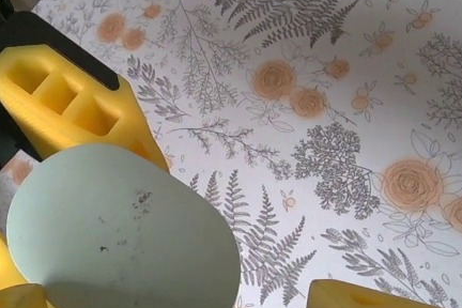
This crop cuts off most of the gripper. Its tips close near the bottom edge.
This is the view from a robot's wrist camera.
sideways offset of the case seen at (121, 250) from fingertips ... left 1.2cm
